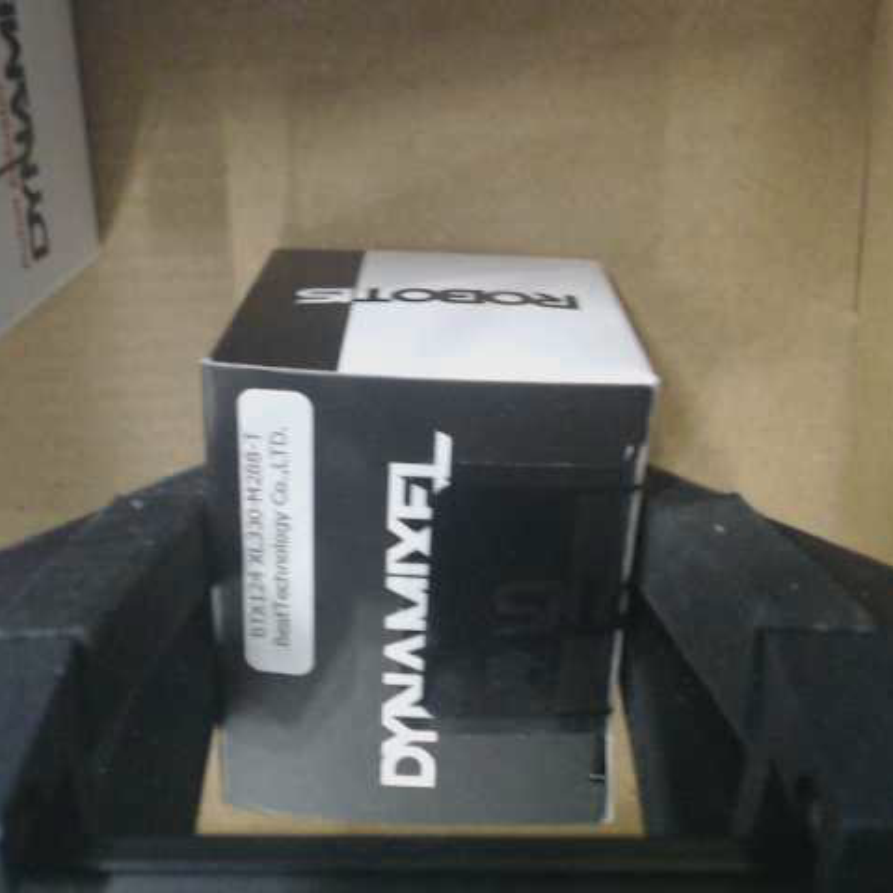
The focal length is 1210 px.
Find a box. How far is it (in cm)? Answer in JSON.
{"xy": [428, 419], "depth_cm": 12.1}
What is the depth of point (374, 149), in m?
0.170
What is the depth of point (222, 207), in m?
0.175
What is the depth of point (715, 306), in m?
0.174
